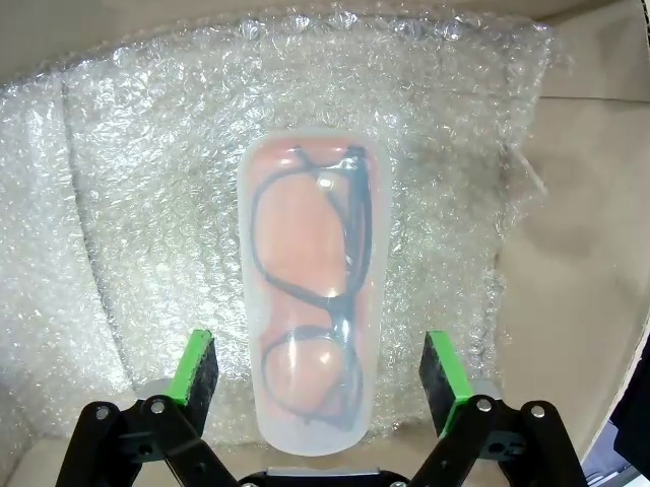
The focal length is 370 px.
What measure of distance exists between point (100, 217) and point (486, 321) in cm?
21.6

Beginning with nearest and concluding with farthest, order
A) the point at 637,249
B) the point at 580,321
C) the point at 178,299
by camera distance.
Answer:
the point at 637,249, the point at 580,321, the point at 178,299

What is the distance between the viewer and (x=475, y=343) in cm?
20.1

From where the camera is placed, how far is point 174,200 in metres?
0.160

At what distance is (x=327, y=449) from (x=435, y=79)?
20.6 centimetres

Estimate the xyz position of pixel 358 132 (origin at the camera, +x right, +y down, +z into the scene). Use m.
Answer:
(0.014, -0.052, 0.156)

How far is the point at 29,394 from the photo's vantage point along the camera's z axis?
188 mm

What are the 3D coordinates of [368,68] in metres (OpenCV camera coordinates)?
(0.019, -0.080, 0.148)

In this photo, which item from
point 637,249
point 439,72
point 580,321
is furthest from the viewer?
point 439,72

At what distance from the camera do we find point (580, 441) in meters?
0.122

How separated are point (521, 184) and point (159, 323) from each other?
197 mm

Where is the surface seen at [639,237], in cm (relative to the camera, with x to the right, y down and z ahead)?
(10.8, -0.4, 9.3)

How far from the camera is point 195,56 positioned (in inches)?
5.40

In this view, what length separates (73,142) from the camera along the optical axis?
5.63 inches

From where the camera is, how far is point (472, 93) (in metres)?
0.155

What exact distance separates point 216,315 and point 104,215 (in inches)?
3.03

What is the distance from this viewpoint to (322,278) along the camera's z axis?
15.8 cm

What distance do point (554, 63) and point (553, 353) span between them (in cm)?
13.0

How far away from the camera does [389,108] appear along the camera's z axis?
0.512ft

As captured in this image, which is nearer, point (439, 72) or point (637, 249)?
point (637, 249)

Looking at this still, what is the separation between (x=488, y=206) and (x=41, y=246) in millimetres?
240

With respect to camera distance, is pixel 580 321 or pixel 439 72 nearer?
pixel 580 321

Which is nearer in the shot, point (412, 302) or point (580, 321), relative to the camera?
point (580, 321)
